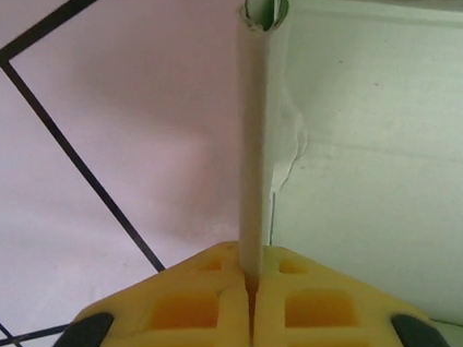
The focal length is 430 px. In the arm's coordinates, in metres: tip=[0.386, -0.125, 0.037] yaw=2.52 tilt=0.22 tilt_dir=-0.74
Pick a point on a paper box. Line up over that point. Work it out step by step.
Paper box: at (417, 97)
Spot straight below the gripper: (270, 193)
Error right in the picture: about 0.033 m
Error up in the picture: about 0.032 m
Picture right, in the arm's axes = (cos(yaw), sin(yaw)) = (cos(2.52), sin(2.52)) = (-0.813, 0.582)
Picture up, in the arm's axes = (-sin(yaw), cos(yaw)) = (-0.582, -0.813)
Move = error right * picture right + error up * picture up = 0.033 * (-0.813, 0.582) + 0.032 * (-0.582, -0.813) = (-0.045, -0.007) m
New position = tip + move = (0.386, -0.125) + (-0.045, -0.007) = (0.341, -0.132) m
Distance to move = sqrt((-0.045)^2 + (-0.007)^2) = 0.046 m
Lined up to begin with (within 0.02 m)? 0.046 >= 0.02, so no
